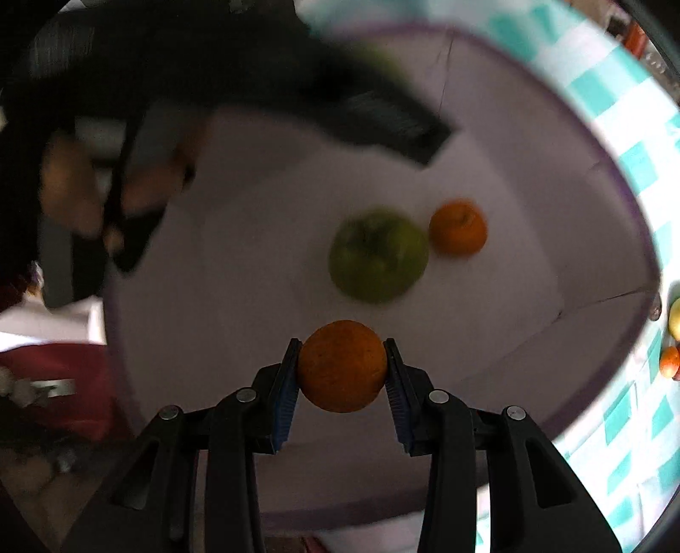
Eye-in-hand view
1. What distance separates the point at column 505, row 181 from the camera, in cm? Digits only.
18.5
2. From the camera's viewpoint, is the point at column 248, row 134 closer in than the point at column 266, row 432?
no
3. What is the distance between the point at column 248, row 134 and the point at column 464, row 348, measured point to point, in cm? Digits only.
26.0
4. Looking at this photo, what's the depth of the point at column 252, row 254, in cm? Digits only.
23.4
5. What's the z-distance of the point at column 500, row 218 from the camera, in cm? Digits only.
19.8
6. Please identify which of the point at column 294, row 277 and the point at column 464, row 348 is nearest the camera.
point at column 464, row 348
7. How far does the point at column 294, row 277 sit from the point at column 252, row 254, in cm? Digits only.
5.0
8. Can you estimate how far the point at column 505, row 181 is from the point at column 500, row 218, in cm? Digits only.
3.5
